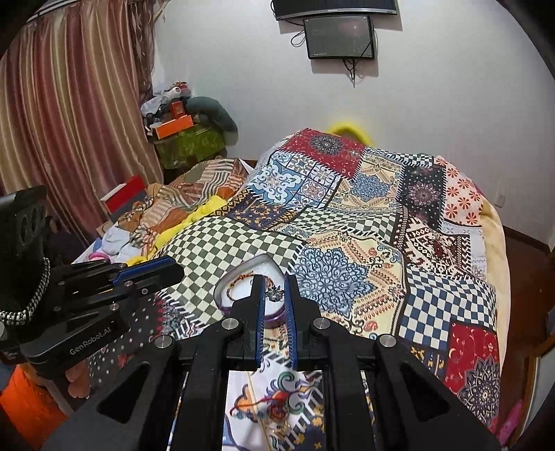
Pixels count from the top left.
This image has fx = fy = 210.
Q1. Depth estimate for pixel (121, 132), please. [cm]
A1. 133.1

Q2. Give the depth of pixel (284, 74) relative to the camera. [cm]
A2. 114.7

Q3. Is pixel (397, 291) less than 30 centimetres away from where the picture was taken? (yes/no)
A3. Yes

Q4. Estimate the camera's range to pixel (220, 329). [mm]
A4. 74

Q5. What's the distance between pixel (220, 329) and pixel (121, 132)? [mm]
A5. 1944

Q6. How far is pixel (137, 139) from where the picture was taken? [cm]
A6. 143.9

